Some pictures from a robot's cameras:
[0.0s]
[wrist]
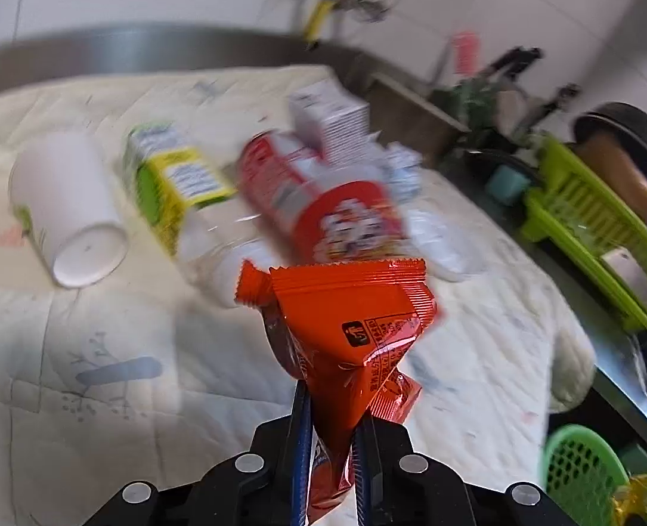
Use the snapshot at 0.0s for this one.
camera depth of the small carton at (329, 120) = 27.6 cm.
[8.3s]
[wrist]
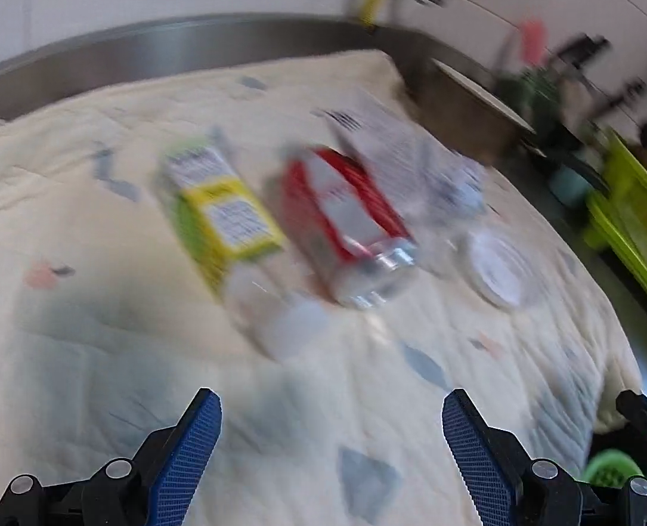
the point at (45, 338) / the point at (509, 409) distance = 32.5 cm.
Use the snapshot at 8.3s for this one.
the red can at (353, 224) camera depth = 22.6 cm.
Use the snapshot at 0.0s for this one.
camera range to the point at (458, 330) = 30.2 cm.
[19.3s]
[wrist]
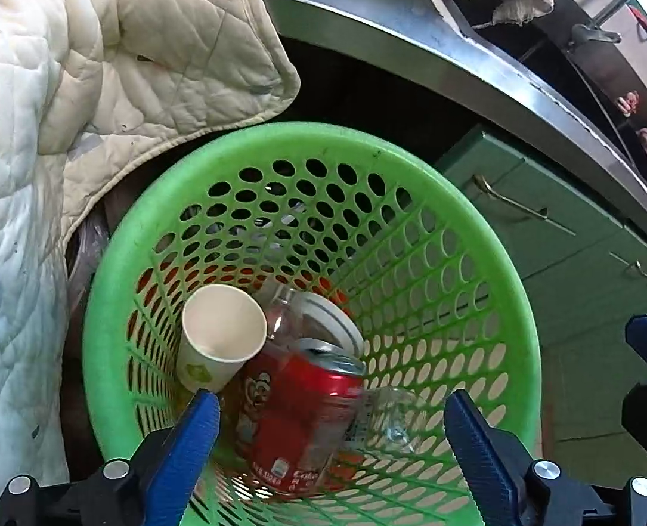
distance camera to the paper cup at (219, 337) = 27.2 cm.
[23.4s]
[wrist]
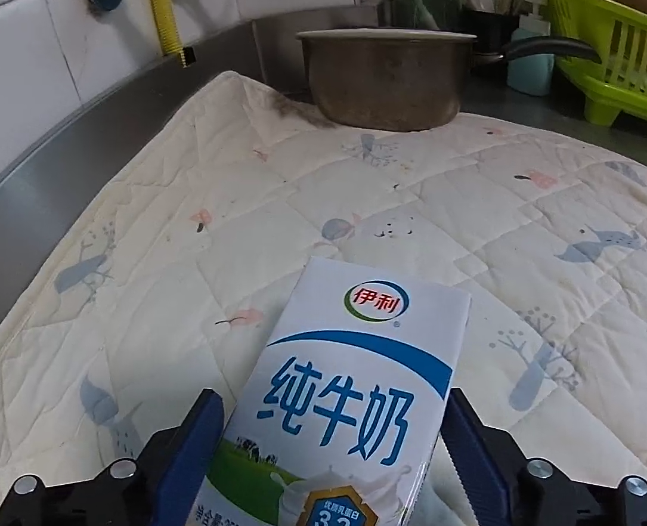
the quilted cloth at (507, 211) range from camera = 23.3 cm.
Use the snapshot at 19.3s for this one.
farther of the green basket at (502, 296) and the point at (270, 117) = The point at (270, 117).
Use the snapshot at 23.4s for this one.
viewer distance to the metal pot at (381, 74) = 29.8 cm.
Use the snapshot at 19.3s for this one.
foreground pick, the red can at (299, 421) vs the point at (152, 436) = The point at (152, 436).
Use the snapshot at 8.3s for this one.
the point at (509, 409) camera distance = 24.1 cm.
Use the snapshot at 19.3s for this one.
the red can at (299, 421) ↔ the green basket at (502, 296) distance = 16.9 cm.
